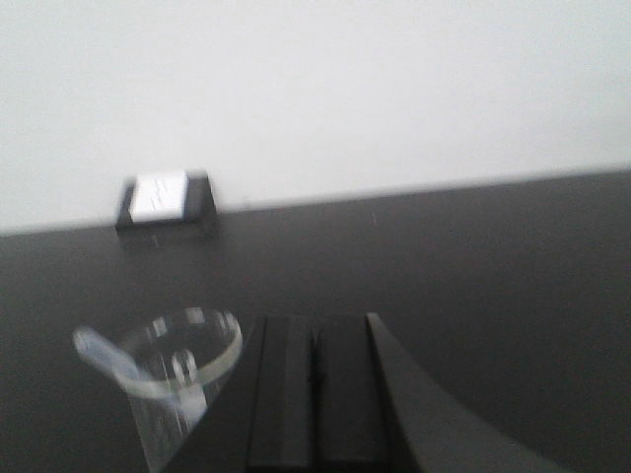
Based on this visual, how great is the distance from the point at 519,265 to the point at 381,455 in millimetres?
500

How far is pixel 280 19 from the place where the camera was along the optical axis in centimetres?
75.2

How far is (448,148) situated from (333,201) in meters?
0.207

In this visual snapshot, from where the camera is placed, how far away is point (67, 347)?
1.655ft

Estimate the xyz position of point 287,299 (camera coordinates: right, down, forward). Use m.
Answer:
(-0.030, 0.086, 0.533)

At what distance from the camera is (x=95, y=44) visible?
778 millimetres

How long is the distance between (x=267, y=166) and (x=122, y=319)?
37.8cm

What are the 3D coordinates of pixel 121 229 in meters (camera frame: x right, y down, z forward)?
(-0.314, 0.014, 0.795)

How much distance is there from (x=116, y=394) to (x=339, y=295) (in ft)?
0.764

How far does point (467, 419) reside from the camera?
7.6 centimetres

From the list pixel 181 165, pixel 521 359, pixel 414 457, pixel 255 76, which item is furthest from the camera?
pixel 181 165

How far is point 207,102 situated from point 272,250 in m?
0.296

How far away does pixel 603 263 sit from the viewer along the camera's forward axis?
511mm

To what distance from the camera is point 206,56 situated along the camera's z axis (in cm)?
77.6

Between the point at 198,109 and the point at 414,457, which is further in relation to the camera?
the point at 198,109

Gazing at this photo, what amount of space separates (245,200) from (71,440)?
1.727 ft

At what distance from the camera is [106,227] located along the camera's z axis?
2.824ft

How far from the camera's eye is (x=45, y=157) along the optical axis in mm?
846

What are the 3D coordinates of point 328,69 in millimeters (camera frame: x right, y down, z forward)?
(22, -239, 773)

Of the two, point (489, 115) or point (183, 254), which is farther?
point (489, 115)

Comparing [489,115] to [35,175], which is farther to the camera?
[35,175]

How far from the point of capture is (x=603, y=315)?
0.428 m

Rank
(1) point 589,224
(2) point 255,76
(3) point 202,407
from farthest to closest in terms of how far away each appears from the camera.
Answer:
(2) point 255,76
(1) point 589,224
(3) point 202,407
